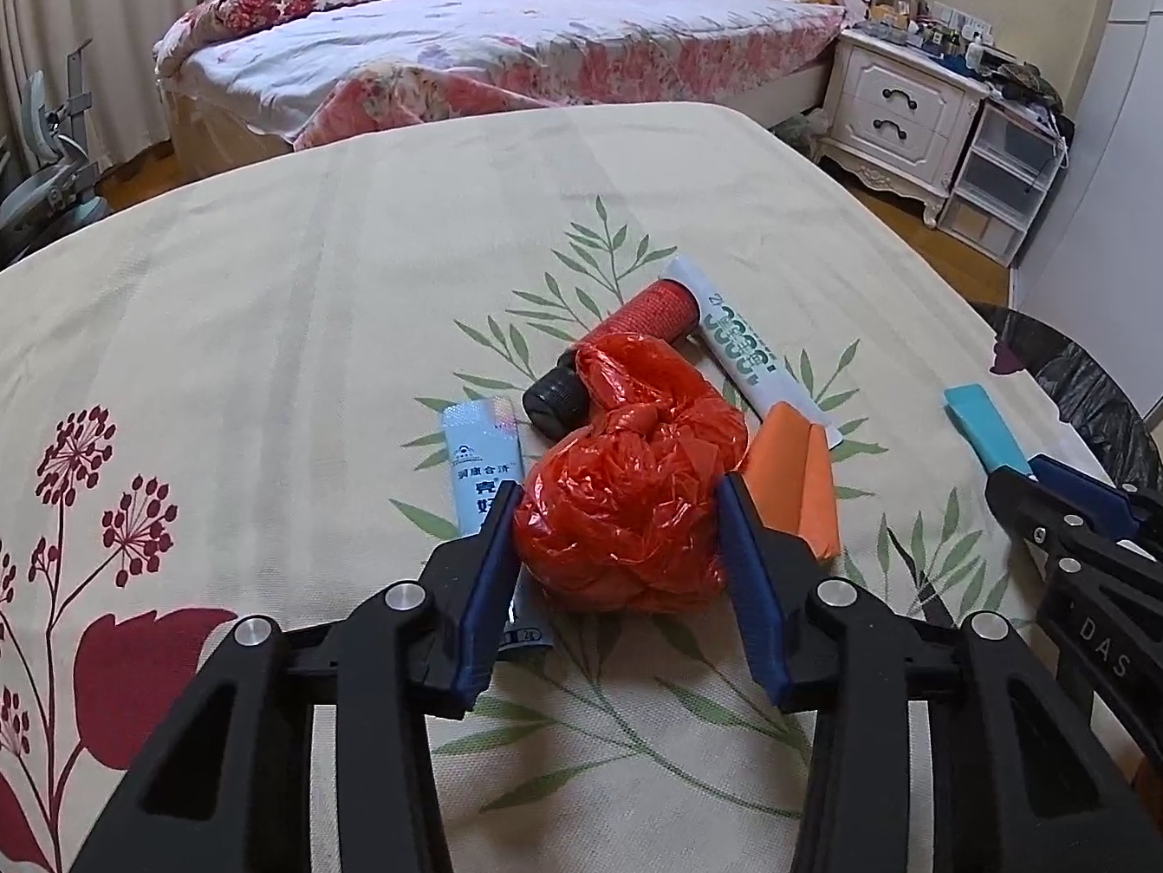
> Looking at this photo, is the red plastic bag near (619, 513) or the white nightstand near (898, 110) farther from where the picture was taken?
the white nightstand
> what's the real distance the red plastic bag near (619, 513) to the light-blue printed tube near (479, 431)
7.6 centimeters
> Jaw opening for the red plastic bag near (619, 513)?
3.8 centimeters
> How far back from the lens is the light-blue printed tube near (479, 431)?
16.5 centimeters
